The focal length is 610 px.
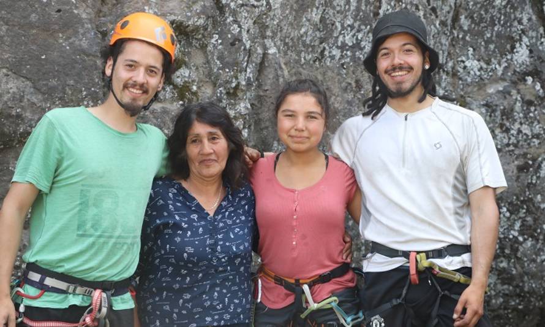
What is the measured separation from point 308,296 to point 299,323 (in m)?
0.20

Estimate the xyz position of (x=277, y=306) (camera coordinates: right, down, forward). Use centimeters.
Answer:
(3, 92, 395)

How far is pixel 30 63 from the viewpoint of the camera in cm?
473

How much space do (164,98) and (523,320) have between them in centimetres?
366

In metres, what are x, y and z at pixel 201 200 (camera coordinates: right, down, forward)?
(-0.46, 0.24, 3.99)

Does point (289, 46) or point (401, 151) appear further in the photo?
point (289, 46)

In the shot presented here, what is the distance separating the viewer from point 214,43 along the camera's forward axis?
5.47 m

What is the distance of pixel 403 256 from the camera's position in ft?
12.6

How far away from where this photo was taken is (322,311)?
3902 mm

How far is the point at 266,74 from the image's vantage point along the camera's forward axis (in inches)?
219

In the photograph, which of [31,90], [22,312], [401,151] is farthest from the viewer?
[31,90]

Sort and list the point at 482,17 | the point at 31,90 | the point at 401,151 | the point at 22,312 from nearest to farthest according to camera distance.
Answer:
the point at 22,312 → the point at 401,151 → the point at 31,90 → the point at 482,17

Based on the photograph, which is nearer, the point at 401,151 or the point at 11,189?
the point at 11,189

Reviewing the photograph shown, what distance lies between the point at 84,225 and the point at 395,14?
7.83 ft

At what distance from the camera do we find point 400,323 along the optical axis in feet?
12.7

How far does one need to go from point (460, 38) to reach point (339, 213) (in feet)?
8.75

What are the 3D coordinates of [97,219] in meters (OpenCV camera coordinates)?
(-0.98, 0.32, 3.44)

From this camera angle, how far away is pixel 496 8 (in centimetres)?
569

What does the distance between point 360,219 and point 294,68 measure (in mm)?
1970

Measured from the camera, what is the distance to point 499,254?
537 centimetres

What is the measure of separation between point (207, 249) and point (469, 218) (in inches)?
65.8

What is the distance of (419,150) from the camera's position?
3.90m

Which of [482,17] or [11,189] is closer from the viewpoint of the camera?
[11,189]
